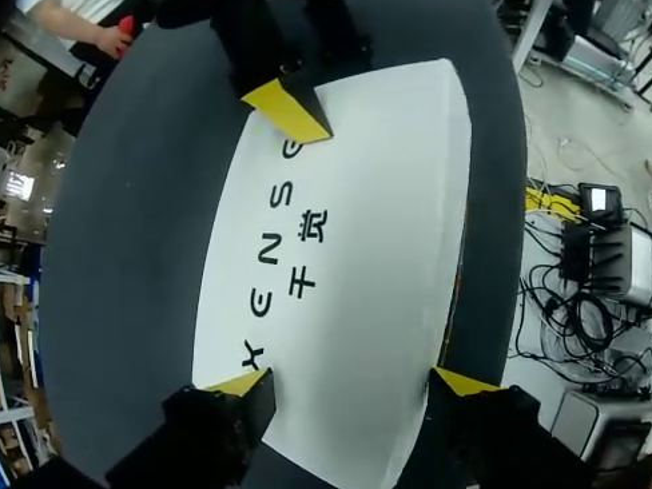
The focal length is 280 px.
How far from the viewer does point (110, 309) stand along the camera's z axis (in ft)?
0.825

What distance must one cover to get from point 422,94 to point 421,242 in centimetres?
6.8

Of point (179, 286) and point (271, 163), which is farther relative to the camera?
point (179, 286)

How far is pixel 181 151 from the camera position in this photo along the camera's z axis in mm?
258

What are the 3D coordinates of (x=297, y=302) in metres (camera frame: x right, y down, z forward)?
(-0.013, 0.025, 0.120)

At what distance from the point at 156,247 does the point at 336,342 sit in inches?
8.74

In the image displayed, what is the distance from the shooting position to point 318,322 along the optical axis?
11.2 centimetres

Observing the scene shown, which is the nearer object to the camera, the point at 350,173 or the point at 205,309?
the point at 350,173

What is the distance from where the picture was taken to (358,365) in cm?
9.8

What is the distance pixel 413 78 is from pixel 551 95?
4.736 ft

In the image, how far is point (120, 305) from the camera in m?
0.246

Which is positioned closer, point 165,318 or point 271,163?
point 271,163

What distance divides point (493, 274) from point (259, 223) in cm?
15.2

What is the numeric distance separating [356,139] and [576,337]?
100.5 centimetres

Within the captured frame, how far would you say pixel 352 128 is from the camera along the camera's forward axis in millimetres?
122

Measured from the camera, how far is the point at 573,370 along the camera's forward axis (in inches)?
23.23

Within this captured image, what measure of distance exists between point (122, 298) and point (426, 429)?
31.8cm

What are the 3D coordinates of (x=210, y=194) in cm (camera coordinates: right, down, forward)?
(-10.3, -4.6, 23.5)

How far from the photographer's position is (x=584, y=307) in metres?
0.629

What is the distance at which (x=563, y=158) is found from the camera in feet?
2.719

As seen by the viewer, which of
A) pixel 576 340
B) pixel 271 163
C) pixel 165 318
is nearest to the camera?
pixel 271 163

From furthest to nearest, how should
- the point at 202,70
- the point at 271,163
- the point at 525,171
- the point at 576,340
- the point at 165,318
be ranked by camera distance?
the point at 576,340 > the point at 202,70 > the point at 165,318 > the point at 525,171 > the point at 271,163

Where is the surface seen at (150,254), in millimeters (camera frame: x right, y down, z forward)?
(-177, 5, 244)
